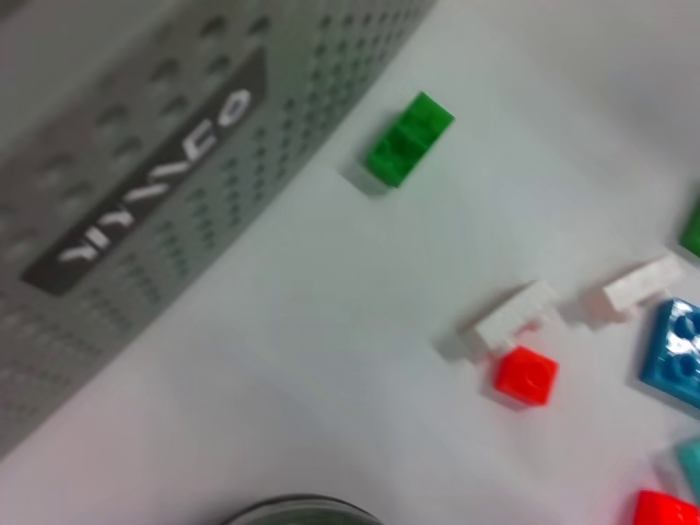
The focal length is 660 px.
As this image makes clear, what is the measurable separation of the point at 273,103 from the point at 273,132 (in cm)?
1.6

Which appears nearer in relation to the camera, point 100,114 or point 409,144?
point 100,114

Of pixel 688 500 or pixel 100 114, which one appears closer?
pixel 100 114

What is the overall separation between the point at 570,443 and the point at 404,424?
59mm

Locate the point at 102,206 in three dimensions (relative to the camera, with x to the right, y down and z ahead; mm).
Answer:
(-41, -10, 115)

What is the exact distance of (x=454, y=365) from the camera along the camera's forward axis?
0.763 ft

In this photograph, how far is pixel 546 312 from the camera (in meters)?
0.243

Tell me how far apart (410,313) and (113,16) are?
0.577 ft

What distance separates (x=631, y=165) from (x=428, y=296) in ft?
0.328

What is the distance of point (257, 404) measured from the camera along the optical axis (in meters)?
0.220

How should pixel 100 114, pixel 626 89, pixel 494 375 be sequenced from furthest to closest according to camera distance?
pixel 626 89 > pixel 494 375 > pixel 100 114

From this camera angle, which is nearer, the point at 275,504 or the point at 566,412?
the point at 275,504

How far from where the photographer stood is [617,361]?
0.242 metres

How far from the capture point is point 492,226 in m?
0.248

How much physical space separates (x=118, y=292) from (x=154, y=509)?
0.087m

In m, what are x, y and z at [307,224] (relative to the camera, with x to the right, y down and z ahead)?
(-0.013, -0.015, 0.237)

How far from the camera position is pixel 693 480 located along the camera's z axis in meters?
0.232

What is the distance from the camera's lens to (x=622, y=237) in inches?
10.04

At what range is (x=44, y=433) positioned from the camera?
0.684 feet

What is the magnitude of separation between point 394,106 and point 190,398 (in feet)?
0.426

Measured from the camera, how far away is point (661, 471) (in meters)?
0.234

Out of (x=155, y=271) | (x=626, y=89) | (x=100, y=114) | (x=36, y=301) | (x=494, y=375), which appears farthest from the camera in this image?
(x=626, y=89)

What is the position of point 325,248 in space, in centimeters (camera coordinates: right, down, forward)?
(-0.6, -0.6, 23.6)
